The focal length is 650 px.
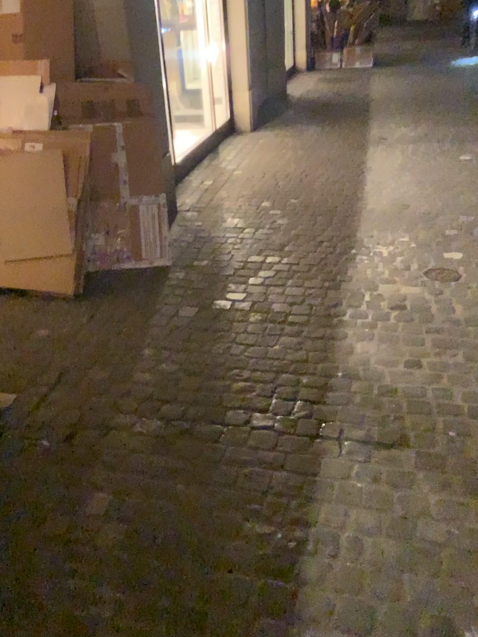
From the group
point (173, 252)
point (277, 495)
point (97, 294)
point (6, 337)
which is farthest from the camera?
point (173, 252)

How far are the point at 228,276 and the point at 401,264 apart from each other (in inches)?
37.9

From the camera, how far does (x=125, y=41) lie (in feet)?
12.0

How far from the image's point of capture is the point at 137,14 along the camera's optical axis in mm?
3643

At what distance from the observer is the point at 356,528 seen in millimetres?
1823

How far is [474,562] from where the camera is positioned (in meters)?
1.70

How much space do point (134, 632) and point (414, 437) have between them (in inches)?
43.1

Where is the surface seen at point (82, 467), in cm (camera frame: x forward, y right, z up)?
(211, -50, -48)

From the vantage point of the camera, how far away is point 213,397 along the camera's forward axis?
2453 millimetres

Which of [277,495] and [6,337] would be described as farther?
[6,337]

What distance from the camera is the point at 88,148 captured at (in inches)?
135

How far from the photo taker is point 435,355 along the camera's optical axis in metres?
2.66

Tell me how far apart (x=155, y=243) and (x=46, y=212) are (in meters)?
0.66

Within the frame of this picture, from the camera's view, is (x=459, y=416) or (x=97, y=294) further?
(x=97, y=294)

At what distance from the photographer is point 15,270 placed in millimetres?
3317

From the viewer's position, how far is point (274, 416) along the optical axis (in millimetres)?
2329

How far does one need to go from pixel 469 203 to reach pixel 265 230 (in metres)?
1.52

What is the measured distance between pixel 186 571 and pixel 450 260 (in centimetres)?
248

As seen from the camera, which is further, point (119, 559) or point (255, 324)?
point (255, 324)

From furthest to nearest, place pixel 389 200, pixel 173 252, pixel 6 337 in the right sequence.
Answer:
pixel 389 200, pixel 173 252, pixel 6 337

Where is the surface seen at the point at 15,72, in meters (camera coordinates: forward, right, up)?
(3.51, -1.22, 1.35)

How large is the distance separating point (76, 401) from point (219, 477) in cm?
72

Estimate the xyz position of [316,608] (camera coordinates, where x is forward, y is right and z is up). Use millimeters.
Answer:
(1595, 189, -700)
